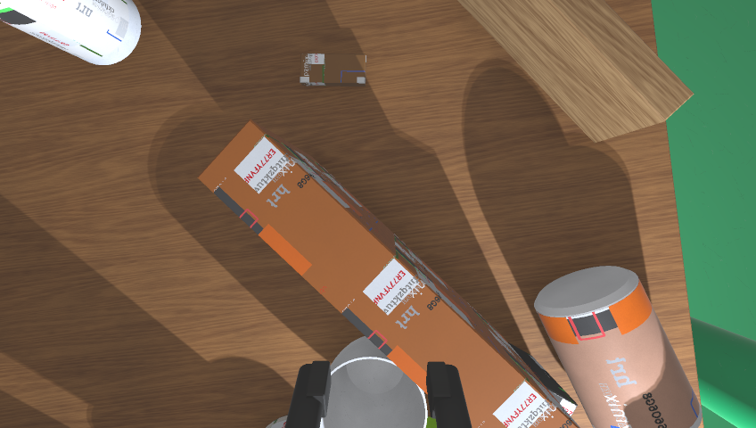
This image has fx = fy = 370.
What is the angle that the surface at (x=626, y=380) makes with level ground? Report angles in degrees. 20
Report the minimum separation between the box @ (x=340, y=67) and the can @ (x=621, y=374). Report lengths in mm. 225
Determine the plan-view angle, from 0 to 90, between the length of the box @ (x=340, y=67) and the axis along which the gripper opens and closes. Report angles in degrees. 1
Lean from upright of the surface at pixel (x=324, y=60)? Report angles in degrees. 90
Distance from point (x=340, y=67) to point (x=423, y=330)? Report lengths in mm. 228
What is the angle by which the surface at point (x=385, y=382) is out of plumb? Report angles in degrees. 90
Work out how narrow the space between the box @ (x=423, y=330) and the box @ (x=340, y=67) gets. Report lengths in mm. 61
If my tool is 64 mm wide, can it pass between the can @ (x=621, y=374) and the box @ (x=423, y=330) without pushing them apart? No.
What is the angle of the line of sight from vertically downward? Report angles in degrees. 2
